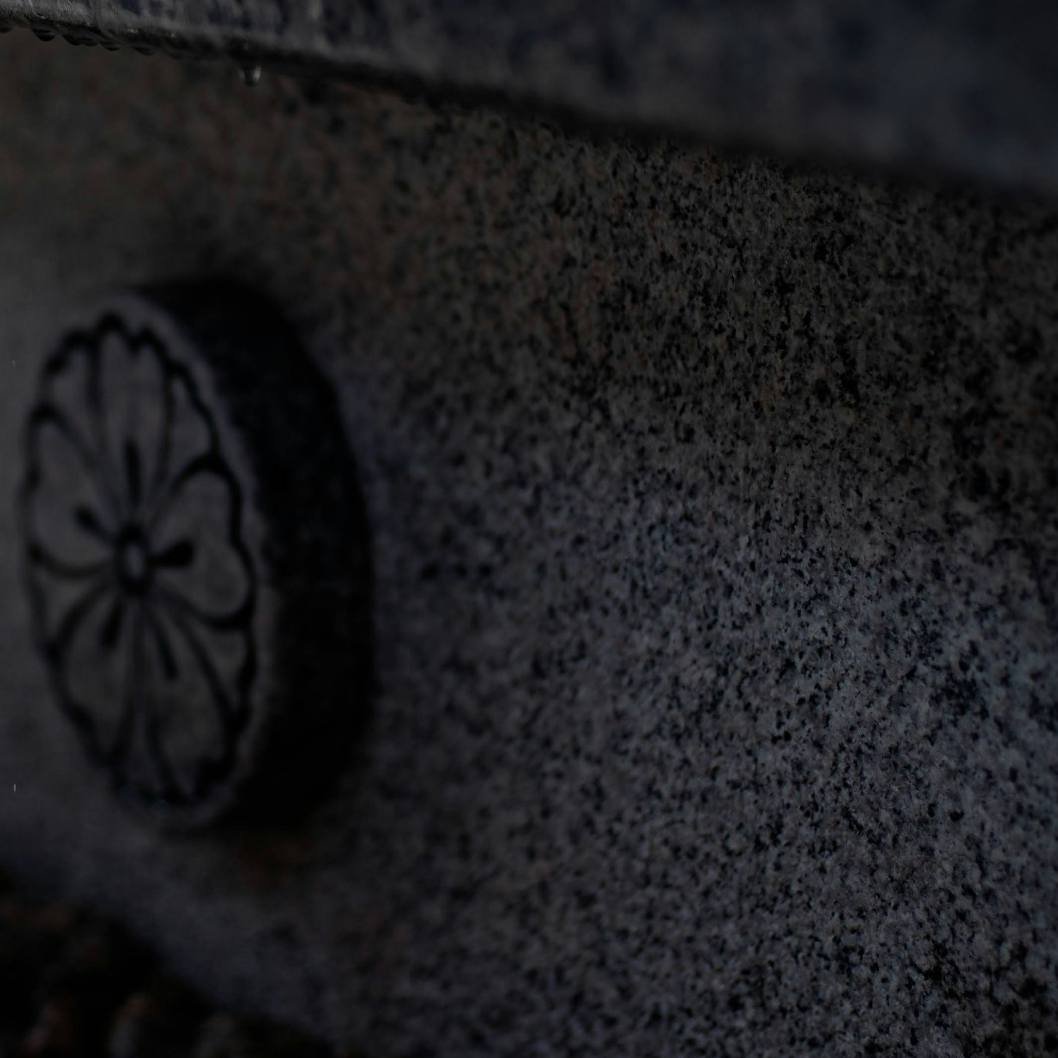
the circular floral carving at (142, 564) to pixel (856, 521) straight line (meters) = 0.190
closest to lens, pixel (855, 849) or the circular floral carving at (142, 564) = pixel (855, 849)
pixel (856, 521) camera range (meters) = 0.496
measured depth of pixel (314, 266) (meters) = 0.610
camera range to pixel (524, 612) (meters) = 0.569
spatial distance pixel (524, 612) to pixel (855, 849) (meters) = 0.095
